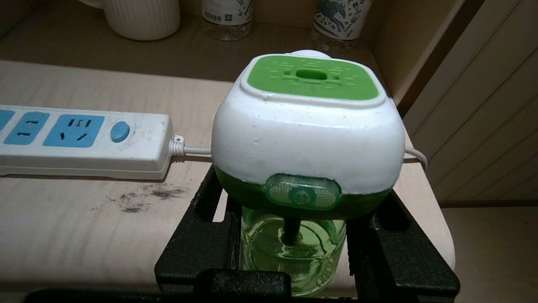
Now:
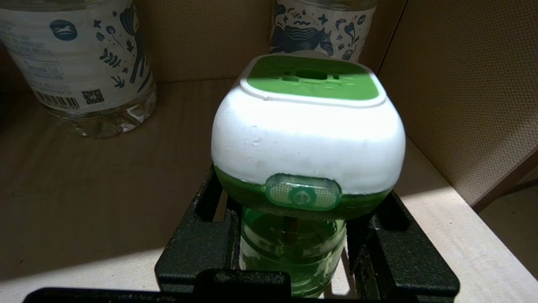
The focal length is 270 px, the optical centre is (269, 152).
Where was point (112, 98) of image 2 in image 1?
[234, 20]
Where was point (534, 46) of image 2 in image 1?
[422, 24]
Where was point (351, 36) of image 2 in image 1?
[356, 9]
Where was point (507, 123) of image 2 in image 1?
[410, 59]
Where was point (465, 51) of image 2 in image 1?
[407, 25]
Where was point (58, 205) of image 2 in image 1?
[207, 61]
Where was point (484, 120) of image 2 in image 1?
[405, 59]
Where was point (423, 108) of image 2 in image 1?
[389, 56]
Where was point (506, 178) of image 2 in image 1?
[406, 87]
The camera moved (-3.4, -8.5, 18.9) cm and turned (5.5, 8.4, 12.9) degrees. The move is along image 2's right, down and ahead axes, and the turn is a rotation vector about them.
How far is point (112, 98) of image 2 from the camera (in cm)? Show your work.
Match in image 1: (234, 20)
Lens distortion: small
Without the rotation = (234, 20) rotated by (-5.5, -8.4, -12.9) degrees = (169, 62)
Disparity in x = 169 - 112 = 57 px
Pixels from centre = 169 - 269 = -100 px
Depth = (focal length · move right - pixels from centre · move ahead) / disparity = (270 · (-3.4) - (-100) · 18.9) / 57 = (-918 - (-1890)) / 57 = 972 / 57 = 17.1 cm
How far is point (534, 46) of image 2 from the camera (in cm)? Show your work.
Match in image 1: (422, 24)
Lens distortion: small
Without the rotation = (422, 24) rotated by (-5.5, -8.4, -12.9) degrees = (343, 37)
Disparity in x = 343 - 534 = -191 px
Pixels from centre = 343 - 269 = 74 px
Depth = (focal length · move right - pixels from centre · move ahead) / disparity = (270 · (-3.4) - 74 · 18.9) / (-191) = (-918 - 1398.6) / (-191) = -2316.6 / (-191) = 12.1 cm
